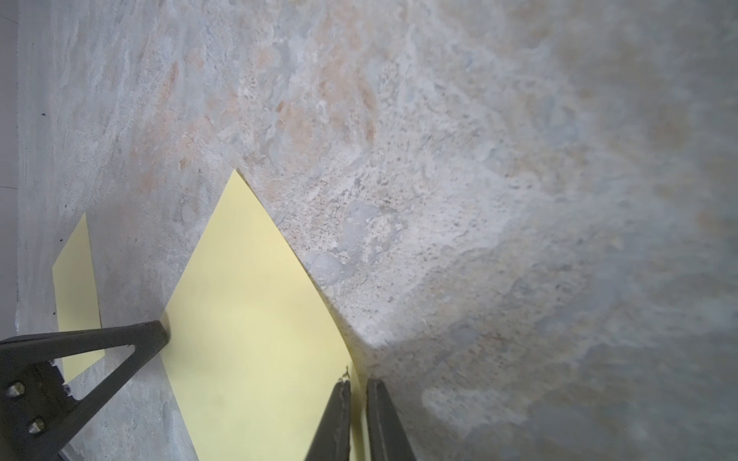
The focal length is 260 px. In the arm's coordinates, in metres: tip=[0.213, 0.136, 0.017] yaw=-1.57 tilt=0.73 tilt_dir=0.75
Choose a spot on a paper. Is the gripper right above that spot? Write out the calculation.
Paper: at (75, 292)
Spot straight below the gripper: (371, 381)
Gap right in the image ≈ -0.382 m
Gap up in the image ≈ 0.008 m
Image right, in the arm's axes = (cos(yaw), sin(yaw)) = (cos(-1.57), sin(-1.57)) = (0.001, -1.000)
Image up, in the arm's axes = (-sin(yaw), cos(yaw)) = (1.000, 0.001)
Move = gap right · image right + gap up · image up = -0.382 · (0.001, -1.000) + 0.008 · (1.000, 0.001) = (0.008, 0.382) m
Goal = tip + move = (0.213, 0.136) + (0.008, 0.382) = (0.221, 0.518) m
Length of the move = √(0.008² + 0.382²) = 0.382 m
Lined up (within 0.02 m)? 0.382 ≥ 0.02, so no
